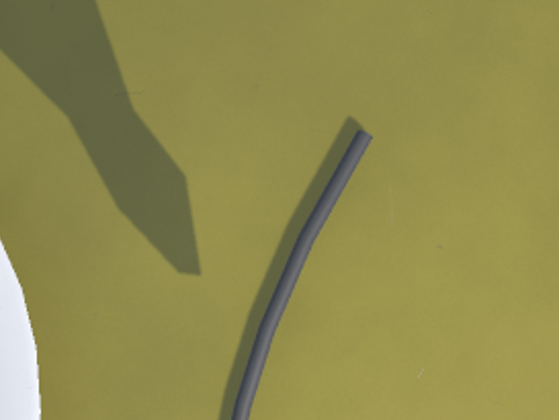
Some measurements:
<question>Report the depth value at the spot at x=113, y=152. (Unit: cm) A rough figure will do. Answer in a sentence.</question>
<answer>The estimated depth of the spot at x=113, y=152 from the camera is 27 cm.</answer>
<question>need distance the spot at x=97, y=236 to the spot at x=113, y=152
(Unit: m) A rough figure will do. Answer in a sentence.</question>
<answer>The spot at x=97, y=236 and the spot at x=113, y=152 sit about 0.03 m from each other.</answer>
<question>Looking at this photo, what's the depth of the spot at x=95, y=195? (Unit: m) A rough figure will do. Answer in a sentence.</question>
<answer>In this image, the depth of the spot at x=95, y=195 is roughly 0.27 m.</answer>
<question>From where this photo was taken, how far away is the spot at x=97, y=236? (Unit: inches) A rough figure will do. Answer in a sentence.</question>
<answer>The range from the camera to the spot at x=97, y=236 is 10 in.</answer>
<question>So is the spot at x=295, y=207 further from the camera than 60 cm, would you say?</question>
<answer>no</answer>
